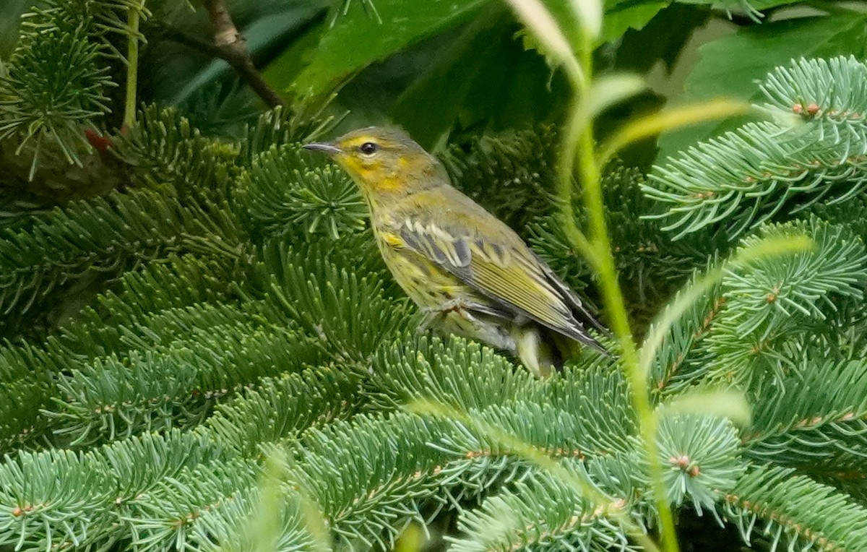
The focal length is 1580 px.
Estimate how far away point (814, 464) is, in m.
0.35
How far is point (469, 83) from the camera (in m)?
0.50
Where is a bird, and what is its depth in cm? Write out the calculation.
Location: (459, 254)
Edges: (337, 139), (563, 352)
Apparent size = √((563 - 337)² + (352 - 139)²) = 311 px
Actual size ≈ 10.2 cm
Distance = focal length × actual size / apparent size = 1580 × 10.2 / 311 = 51.8 cm
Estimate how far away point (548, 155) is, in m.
0.47
